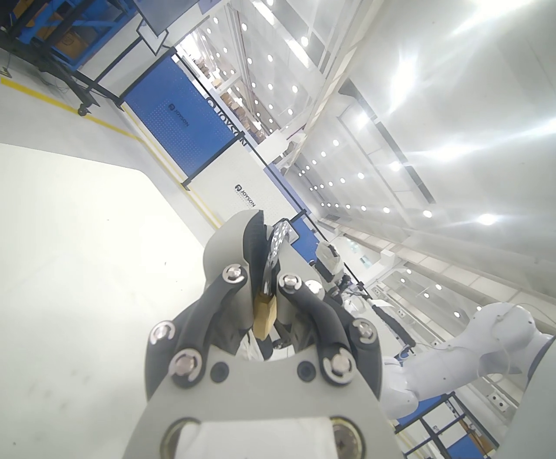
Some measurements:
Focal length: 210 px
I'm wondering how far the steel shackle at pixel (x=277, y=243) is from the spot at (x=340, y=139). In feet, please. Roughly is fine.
About 23 feet, straight-line.
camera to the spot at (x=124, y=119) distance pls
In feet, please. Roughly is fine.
Roughly 9 feet from the viewpoint.
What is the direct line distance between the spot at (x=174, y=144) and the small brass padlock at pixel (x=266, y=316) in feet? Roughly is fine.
About 11 feet apart.
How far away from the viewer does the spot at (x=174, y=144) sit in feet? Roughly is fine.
It's roughly 10 feet from the lens.
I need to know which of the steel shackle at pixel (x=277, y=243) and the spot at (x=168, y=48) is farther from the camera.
The spot at (x=168, y=48) is further.
